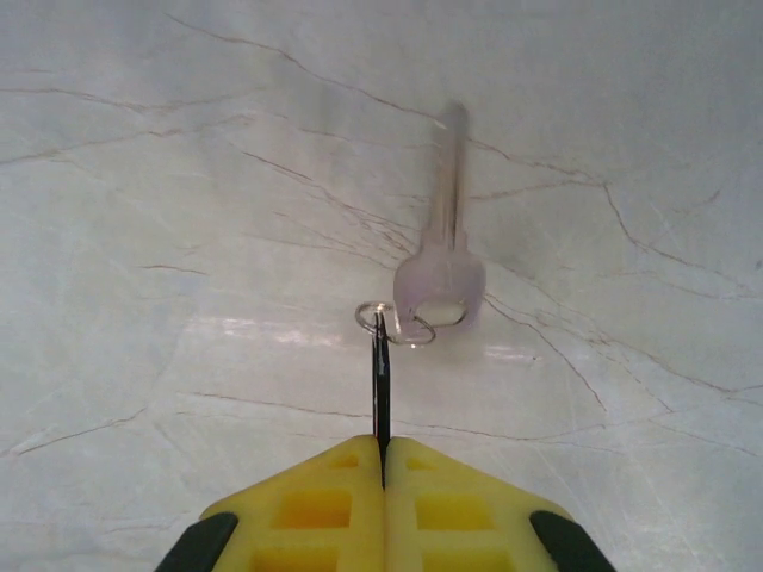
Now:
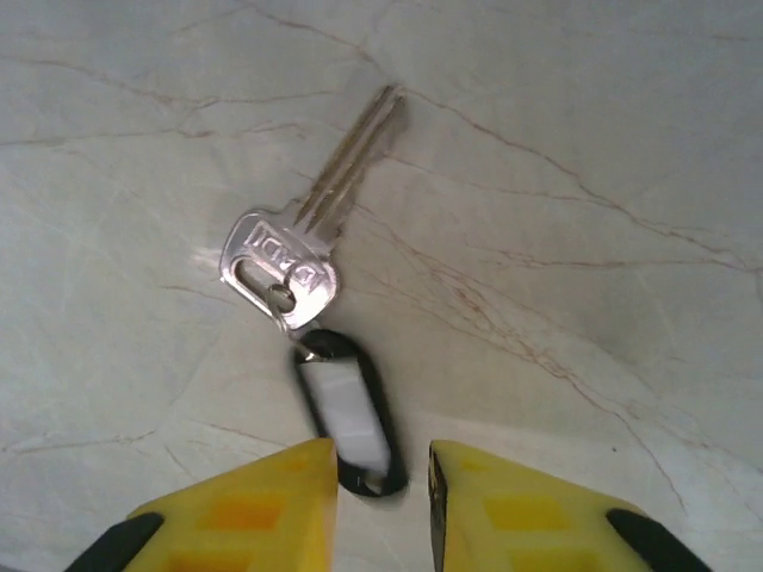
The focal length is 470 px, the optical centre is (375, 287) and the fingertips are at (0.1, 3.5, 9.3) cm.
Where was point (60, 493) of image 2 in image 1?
[58, 491]
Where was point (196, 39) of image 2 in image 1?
[160, 59]
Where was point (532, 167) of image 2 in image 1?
[424, 126]
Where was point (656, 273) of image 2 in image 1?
[532, 197]
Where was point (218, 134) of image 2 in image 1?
[183, 130]
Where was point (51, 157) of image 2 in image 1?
[48, 167]
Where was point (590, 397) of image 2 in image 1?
[506, 313]
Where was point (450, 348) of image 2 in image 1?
[386, 286]
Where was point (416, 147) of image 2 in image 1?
[335, 121]
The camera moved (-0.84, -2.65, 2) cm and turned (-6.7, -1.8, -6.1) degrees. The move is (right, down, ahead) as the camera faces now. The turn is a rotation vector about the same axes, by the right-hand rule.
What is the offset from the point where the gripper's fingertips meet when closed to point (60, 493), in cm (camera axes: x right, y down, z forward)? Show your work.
Match in image 1: (58, 491)
Lens distortion: small
Corrected for the turn = (58, 491) rotated by (6.7, 1.8, 6.1) degrees = (75, 394)
Parallax in y = 394 - 493 = -99 px
Pixels from centre = 394 - 287 = 107 px
Depth = (focal length × move down - pixels from centre × move ahead) / parallax = (470 × (-2.65) - 107 × 2) / (-99) = (-1245.5 - 214) / (-99) = -1459.5 / (-99) = 14.7 cm
Right of the camera ≈ -10.0 cm
Down from the camera ≈ 6.5 cm
Offset = (right, down, depth) - fingertips = (-10.0, 6.5, 14.7) - (0.1, 3.5, 9.3) = (-10.1, 3.0, 5.4) cm
Is that point where the fingertips would close? no
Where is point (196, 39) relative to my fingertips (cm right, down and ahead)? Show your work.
Match in image 1: (160, 59)
Lens distortion: small
Corrected for the turn = (160, 59) rotated by (6.7, 1.8, 6.1) degrees = (193, -32)
Parallax in y = -32 - 39 = -71 px
Pixels from centre = -32 - 287 = -319 px
Depth = (focal length × move down - pixels from centre × move ahead) / parallax = (470 × (-2.65) - (-319) × 2) / (-71) = (-1245.5 - (-638)) / (-71) = -607.5 / (-71) = 8.6 cm
Right of the camera = (x - centre x) × depth / focal length = (196 - 375) × 8.6 / 470 = -3.3 cm
Down from the camera = (y - centre y) × depth / focal length = (39 - 287) × 8.6 / 470 = -4.5 cm
Offset = (right, down, depth) - fingertips = (-3.3, -4.5, 8.6) - (0.1, 3.5, 9.3) = (-3.4, -8.0, -0.7) cm
Is that point where the fingertips would close? no
